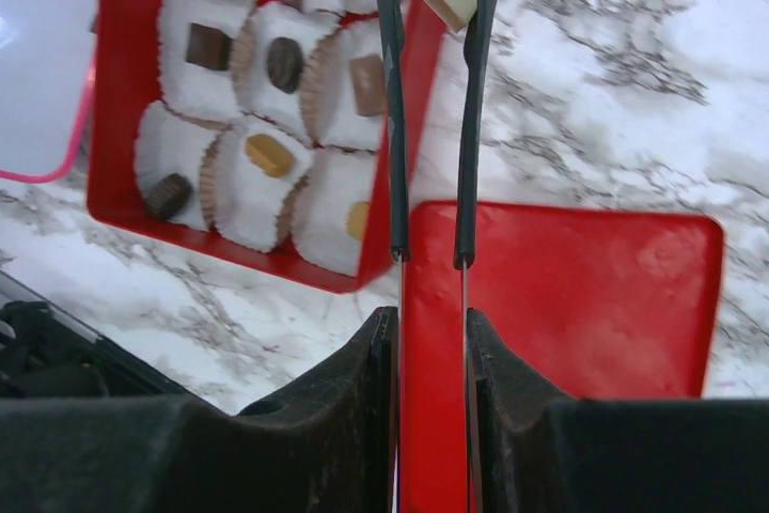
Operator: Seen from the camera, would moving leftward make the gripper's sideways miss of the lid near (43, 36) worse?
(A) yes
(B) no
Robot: (B) no
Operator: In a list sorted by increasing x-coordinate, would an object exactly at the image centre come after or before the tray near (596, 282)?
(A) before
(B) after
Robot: (A) before
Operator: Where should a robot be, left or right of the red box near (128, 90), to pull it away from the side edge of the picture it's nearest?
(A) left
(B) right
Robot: (B) right
